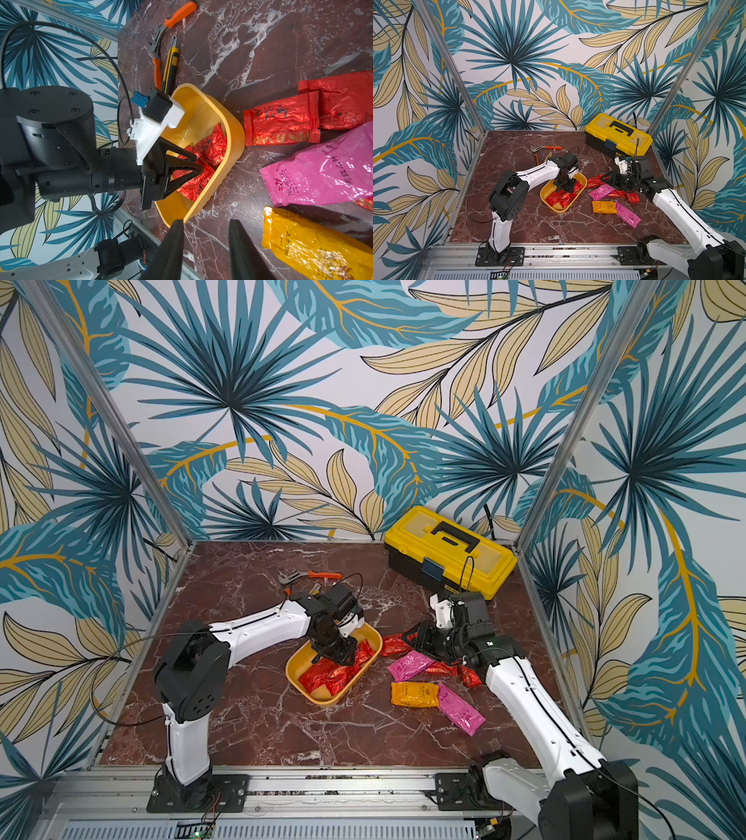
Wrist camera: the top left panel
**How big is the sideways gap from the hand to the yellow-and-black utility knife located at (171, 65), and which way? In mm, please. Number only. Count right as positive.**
-86

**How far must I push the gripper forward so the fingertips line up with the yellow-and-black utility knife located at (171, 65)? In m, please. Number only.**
0.355

